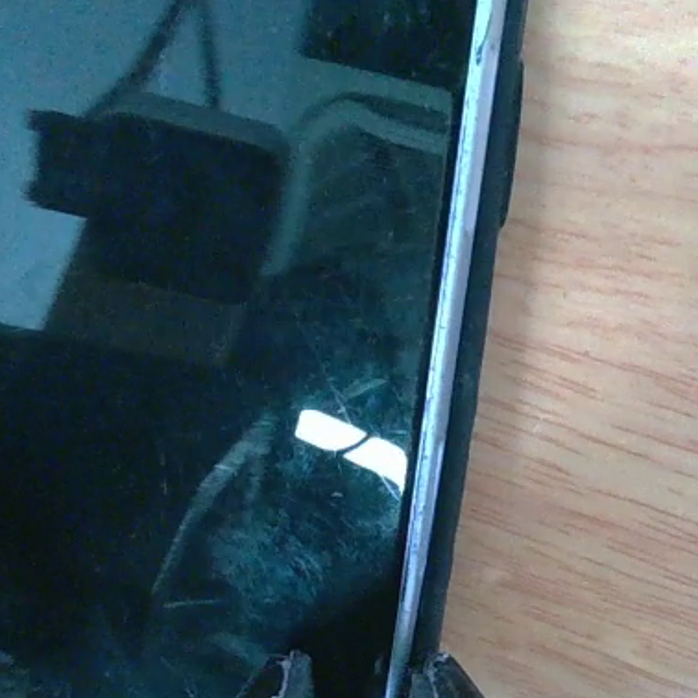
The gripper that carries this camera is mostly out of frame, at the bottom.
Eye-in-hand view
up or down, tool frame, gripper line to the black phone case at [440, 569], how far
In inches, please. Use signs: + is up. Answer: 0.8
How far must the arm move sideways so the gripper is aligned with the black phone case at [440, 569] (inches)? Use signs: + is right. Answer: 0.4
